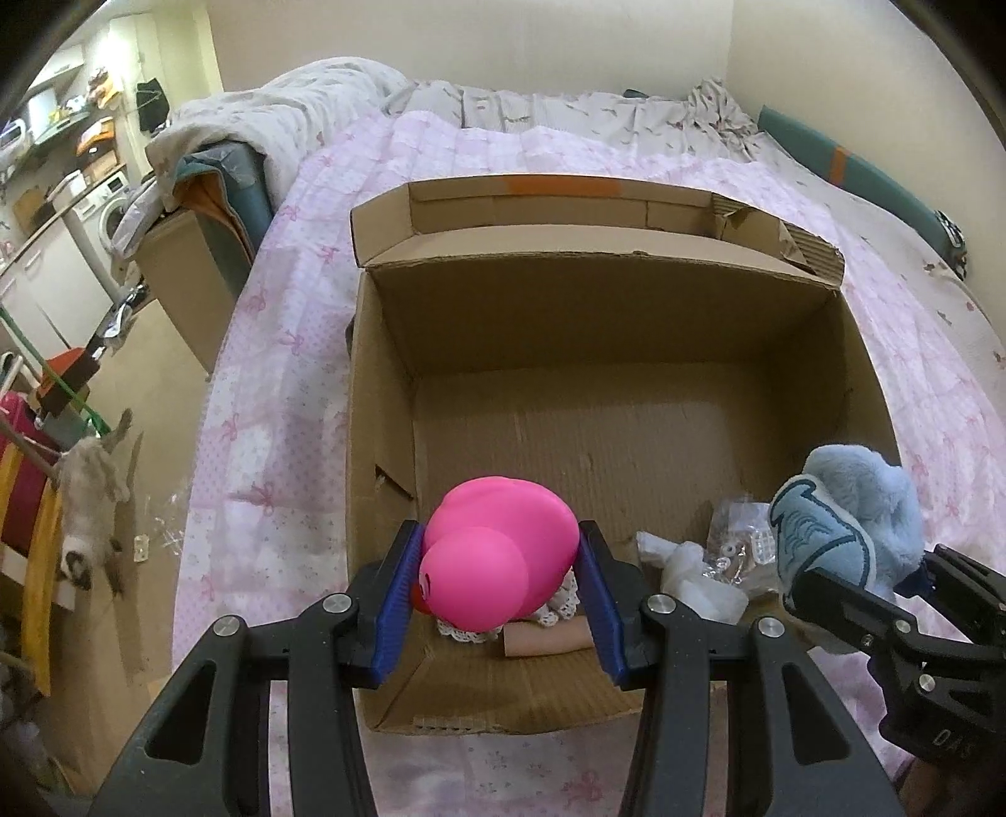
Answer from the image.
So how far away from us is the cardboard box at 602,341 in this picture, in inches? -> 8.9 inches
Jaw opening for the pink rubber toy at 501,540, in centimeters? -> 4.2 centimeters
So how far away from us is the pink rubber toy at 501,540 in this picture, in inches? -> 3.8 inches
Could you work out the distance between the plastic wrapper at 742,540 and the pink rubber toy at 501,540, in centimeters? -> 16.6 centimeters
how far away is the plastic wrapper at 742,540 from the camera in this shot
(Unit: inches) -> 7.2 inches
